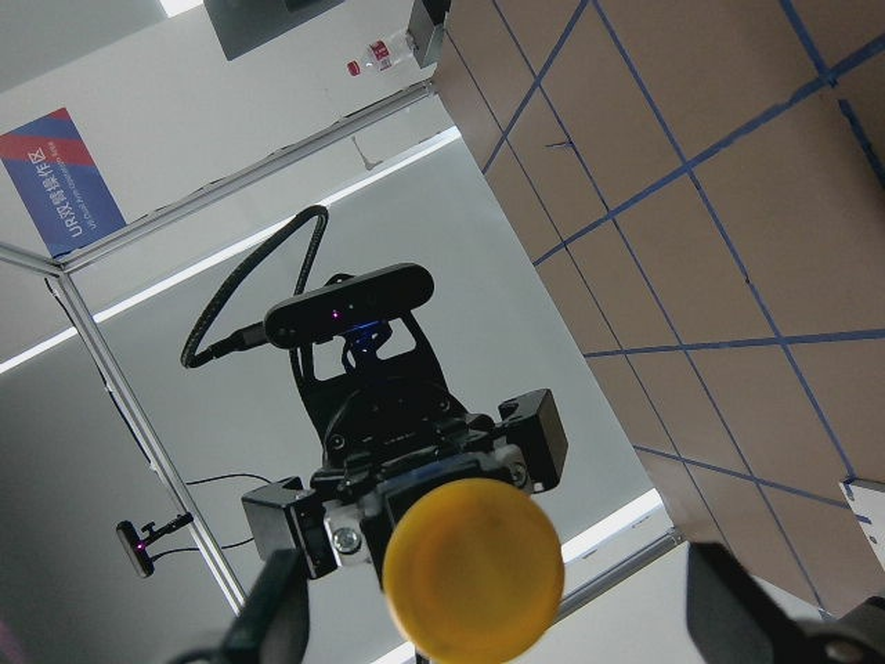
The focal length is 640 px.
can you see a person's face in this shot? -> no, there's no face in view.
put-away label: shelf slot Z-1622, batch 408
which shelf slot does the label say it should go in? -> it should go in shelf slot Z-1622.
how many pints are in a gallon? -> 8 pints
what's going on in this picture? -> a black robot gripper with a camera mounted on it faces us with a round yellow-orange object in front, over a white table next to a brown surface marked with a blue grid.
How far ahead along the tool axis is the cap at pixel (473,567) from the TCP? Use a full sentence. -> To be level with the cap at pixel (473,567), the gripper must still advance 0.009 m.
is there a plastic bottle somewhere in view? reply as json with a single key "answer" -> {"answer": "yes"}
